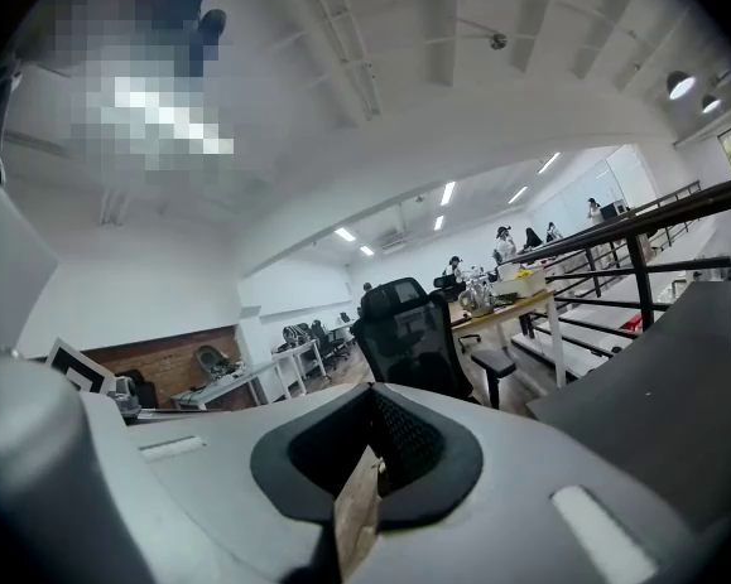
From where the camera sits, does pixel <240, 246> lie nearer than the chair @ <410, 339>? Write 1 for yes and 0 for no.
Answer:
0
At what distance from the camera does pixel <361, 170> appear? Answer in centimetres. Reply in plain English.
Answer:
From the viewpoint of this photo, pixel <361, 170> is 217.1 centimetres away.
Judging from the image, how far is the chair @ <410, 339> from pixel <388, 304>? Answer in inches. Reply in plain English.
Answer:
In the real scene, the chair @ <410, 339> and pixel <388, 304> are separated by 8.6 inches, point to point.
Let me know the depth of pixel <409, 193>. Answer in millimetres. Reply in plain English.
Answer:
The estimated depth of pixel <409, 193> from the camera is 2091 millimetres.
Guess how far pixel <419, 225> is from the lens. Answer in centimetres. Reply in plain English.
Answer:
In camera coordinates, pixel <419, 225> has a depth of 509.6 centimetres.
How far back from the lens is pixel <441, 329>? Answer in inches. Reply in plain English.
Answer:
Pixel <441, 329> lies at roughly 36.4 inches from the camera.
